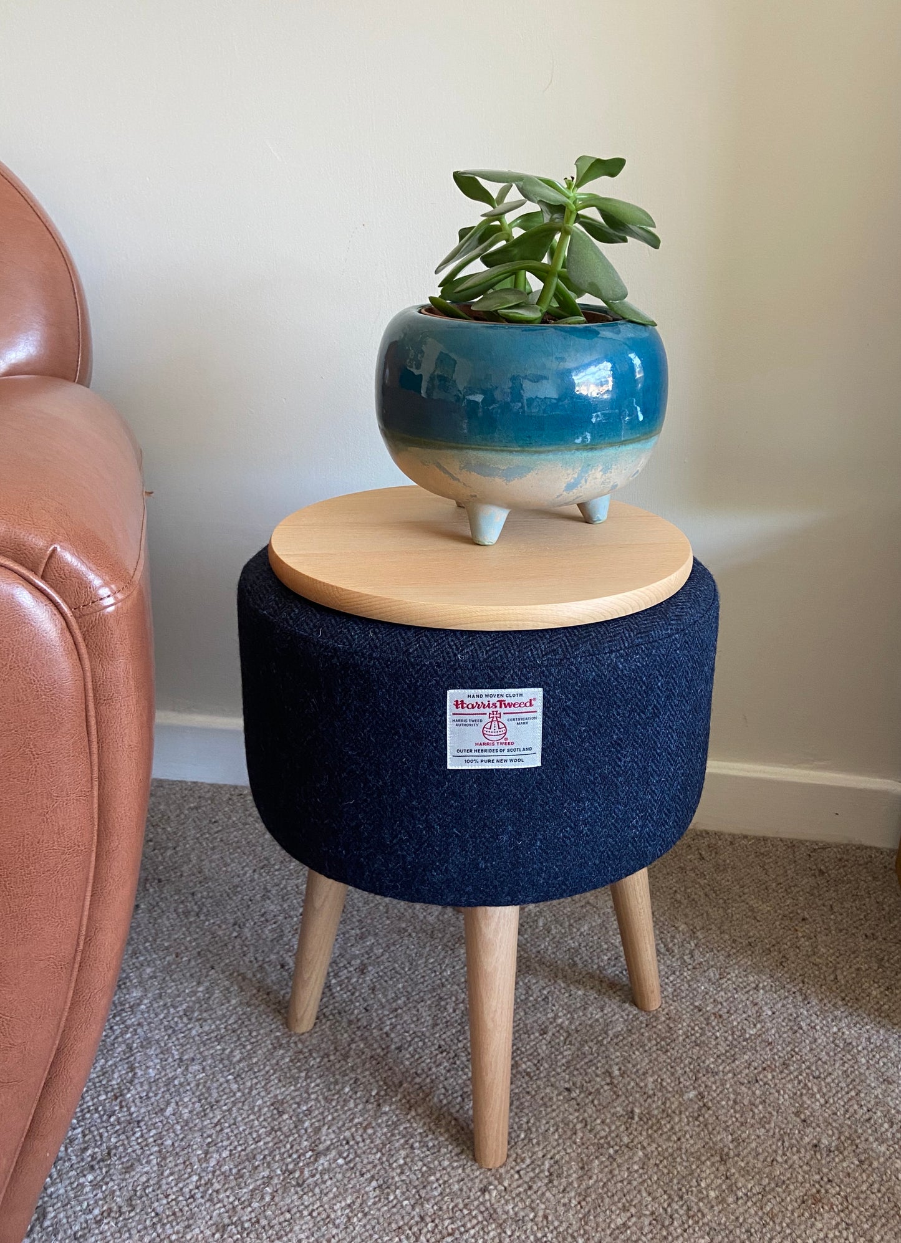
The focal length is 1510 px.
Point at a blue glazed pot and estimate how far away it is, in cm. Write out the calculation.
Position in the image: (520, 412)
Opposite edges: (378, 407), (661, 416)
Span in pixels = √((661 − 378)² + (416 − 407)²) = 283 px
Real span ≈ 19.9 cm
Distance = focal length × real span ÷ span in pixels = 1510 × 19.9 ÷ 283 = 106.2 cm
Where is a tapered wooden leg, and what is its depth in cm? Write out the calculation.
Position in the image: (491, 1023)
Opposite edges: (491, 906), (491, 1167)
Span in pixels = 1167 − 906 = 261 px
Real span ≈ 19.2 cm
Distance = focal length × real span ÷ span in pixels = 1510 × 19.2 ÷ 261 = 111.1 cm
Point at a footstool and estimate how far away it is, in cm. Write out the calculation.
Position in the image: (477, 737)
Opposite edges: (448, 503), (502, 1160)
Span in pixels = √((502 − 448)² + (1160 − 503)²) = 659 px
Real span ≈ 45.6 cm
Distance = focal length × real span ÷ span in pixels = 1510 × 45.6 ÷ 659 = 104.5 cm
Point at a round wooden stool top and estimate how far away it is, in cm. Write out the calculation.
Position in the image: (471, 578)
Opposite edges: (270, 552), (688, 571)
Span in pixels = √((688 − 270)² + (571 − 552)²) = 418 px
Real span ≈ 30.1 cm
Distance = focal length × real span ÷ span in pixels = 1510 × 30.1 ÷ 418 = 108.7 cm
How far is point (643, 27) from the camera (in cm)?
129.7
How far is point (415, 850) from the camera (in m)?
1.044
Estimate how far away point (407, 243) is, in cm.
139.7
